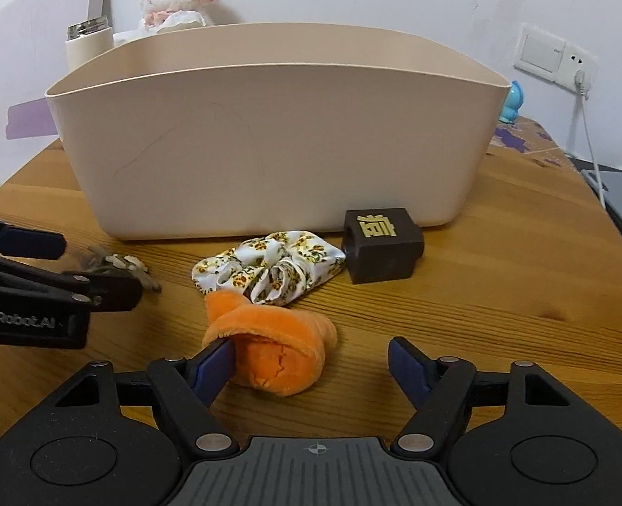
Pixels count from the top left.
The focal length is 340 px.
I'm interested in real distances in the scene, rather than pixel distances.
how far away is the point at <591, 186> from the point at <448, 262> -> Roughly 0.442 metres.
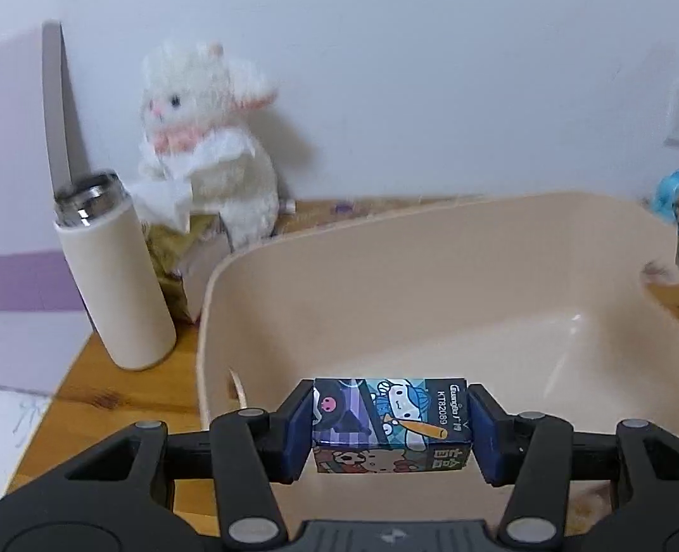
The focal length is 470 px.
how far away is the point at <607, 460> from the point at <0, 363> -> Roughly 0.876 metres.
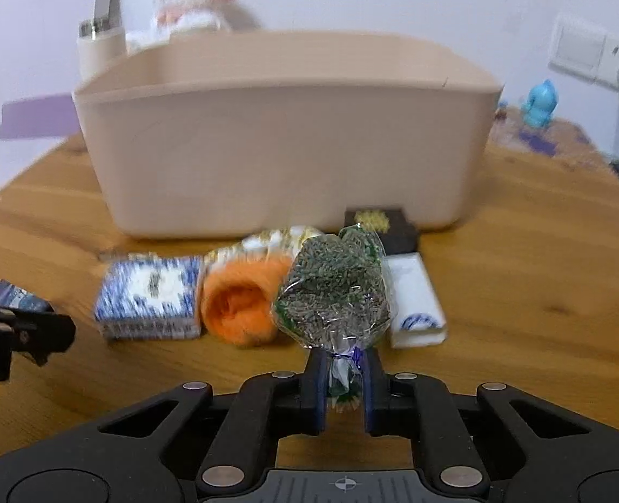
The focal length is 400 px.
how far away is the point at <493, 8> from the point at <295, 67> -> Roughly 0.364 metres.
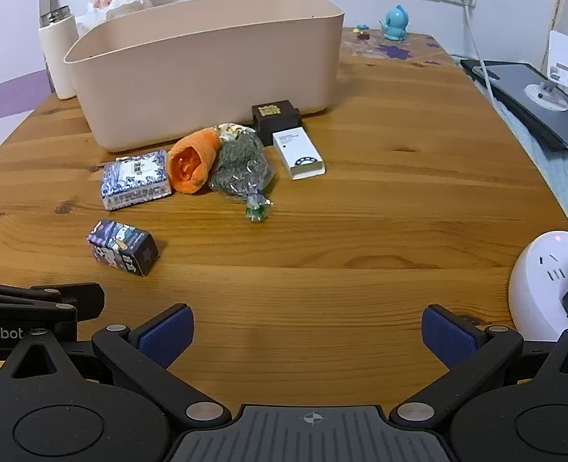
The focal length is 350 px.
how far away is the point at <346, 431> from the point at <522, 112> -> Roughly 0.660 metres.
